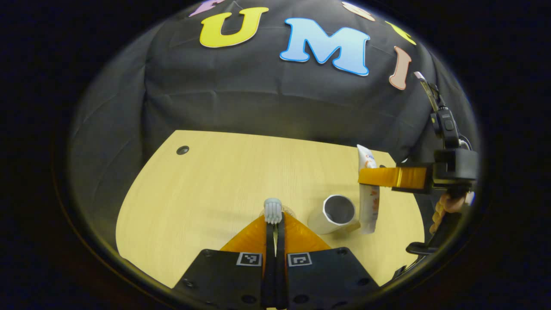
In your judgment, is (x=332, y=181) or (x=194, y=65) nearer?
(x=332, y=181)

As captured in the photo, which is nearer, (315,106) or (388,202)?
(388,202)

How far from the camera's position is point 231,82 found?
481 millimetres

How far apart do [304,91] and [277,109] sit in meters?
0.145

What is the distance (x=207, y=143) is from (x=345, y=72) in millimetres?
641

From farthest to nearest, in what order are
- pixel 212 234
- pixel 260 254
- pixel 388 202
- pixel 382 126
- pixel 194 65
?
pixel 382 126, pixel 194 65, pixel 388 202, pixel 212 234, pixel 260 254

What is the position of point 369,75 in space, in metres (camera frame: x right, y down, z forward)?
(0.434, -0.432, 0.410)

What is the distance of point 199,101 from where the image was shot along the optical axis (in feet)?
1.715

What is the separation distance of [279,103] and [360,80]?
40.4cm

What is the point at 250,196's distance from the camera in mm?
296

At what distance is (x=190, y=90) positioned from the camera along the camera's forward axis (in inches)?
19.18

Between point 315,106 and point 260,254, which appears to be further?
point 315,106

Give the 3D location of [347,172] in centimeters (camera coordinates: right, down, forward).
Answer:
(22.8, 5.5, 39.3)

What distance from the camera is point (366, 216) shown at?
159mm

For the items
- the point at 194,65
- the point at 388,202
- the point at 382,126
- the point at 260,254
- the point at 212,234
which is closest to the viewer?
the point at 260,254

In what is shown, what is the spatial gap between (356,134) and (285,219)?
0.645m

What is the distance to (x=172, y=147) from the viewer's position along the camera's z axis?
38.1 cm

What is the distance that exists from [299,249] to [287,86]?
0.580 metres

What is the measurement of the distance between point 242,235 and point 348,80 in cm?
67.2

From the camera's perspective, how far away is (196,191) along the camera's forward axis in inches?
10.95

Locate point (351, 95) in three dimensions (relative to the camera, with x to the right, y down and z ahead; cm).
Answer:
(33.9, -31.5, 48.8)

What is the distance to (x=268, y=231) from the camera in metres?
0.101

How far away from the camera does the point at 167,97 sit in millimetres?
489
